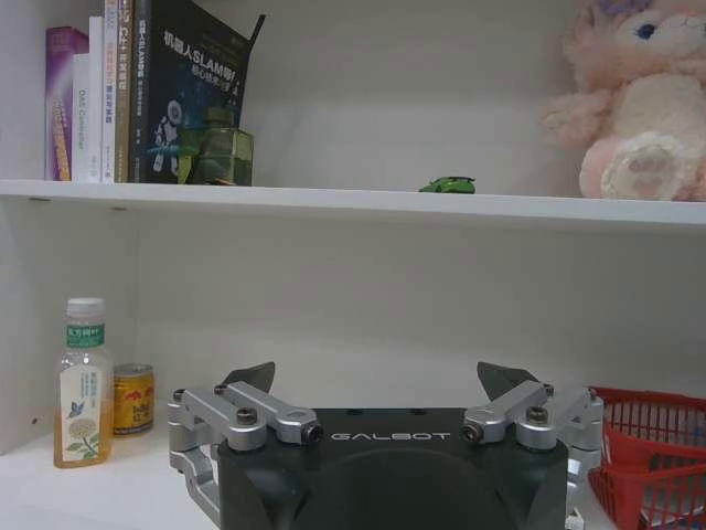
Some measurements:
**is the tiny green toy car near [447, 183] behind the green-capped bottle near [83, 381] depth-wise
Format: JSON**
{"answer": false}

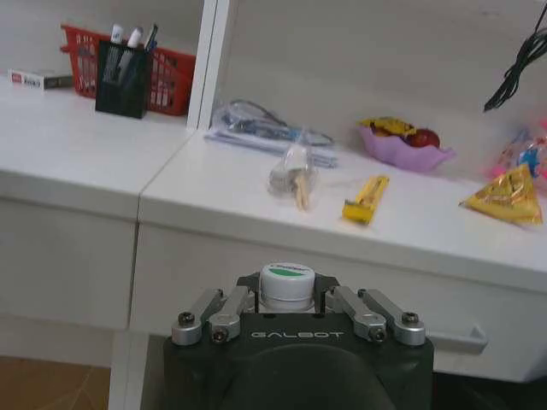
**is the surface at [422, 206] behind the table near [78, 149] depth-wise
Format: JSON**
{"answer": true}

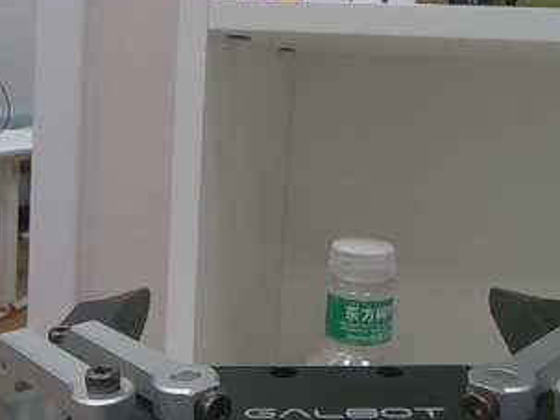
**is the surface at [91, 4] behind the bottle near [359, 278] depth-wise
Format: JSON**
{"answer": true}

